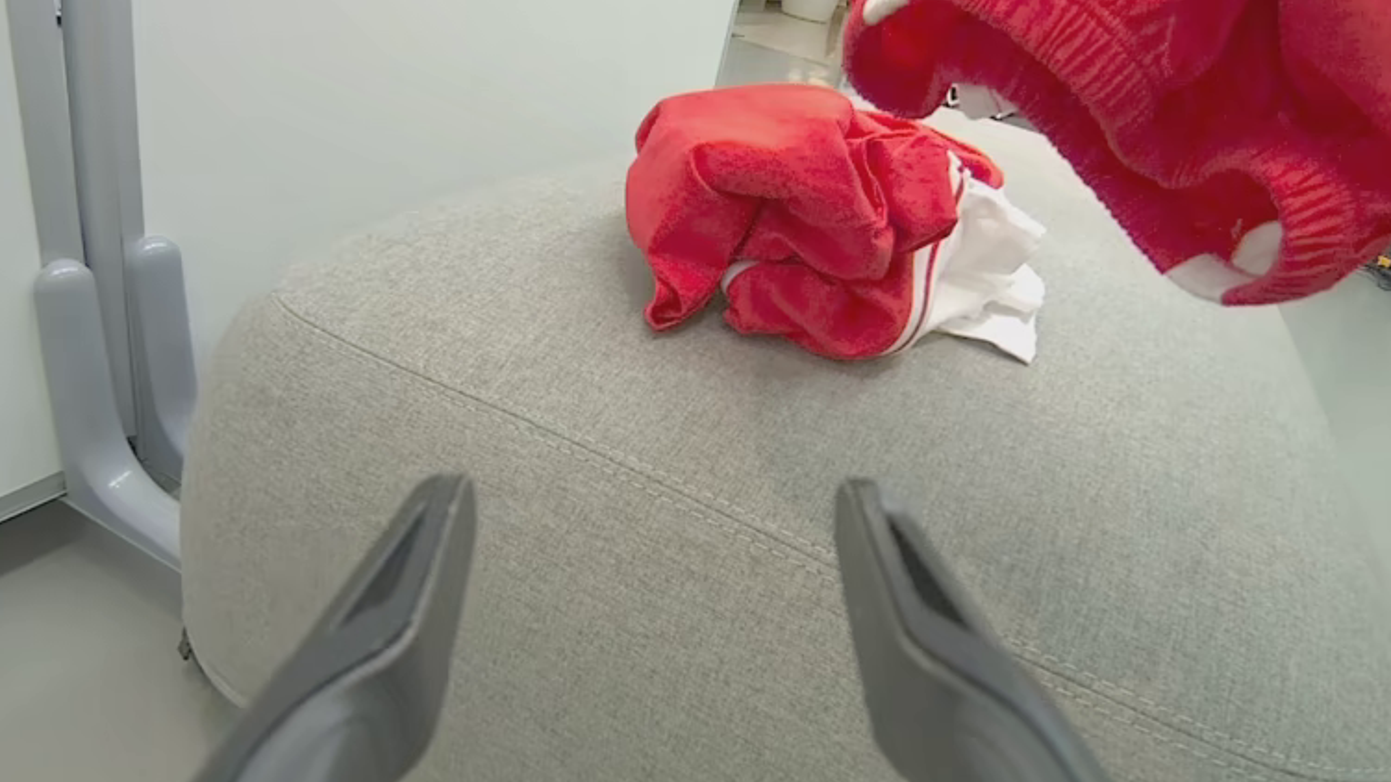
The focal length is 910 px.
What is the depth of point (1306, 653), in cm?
30.1
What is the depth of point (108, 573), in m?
0.664
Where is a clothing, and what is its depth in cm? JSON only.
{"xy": [812, 204], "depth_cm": 34.0}
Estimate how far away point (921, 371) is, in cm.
38.8
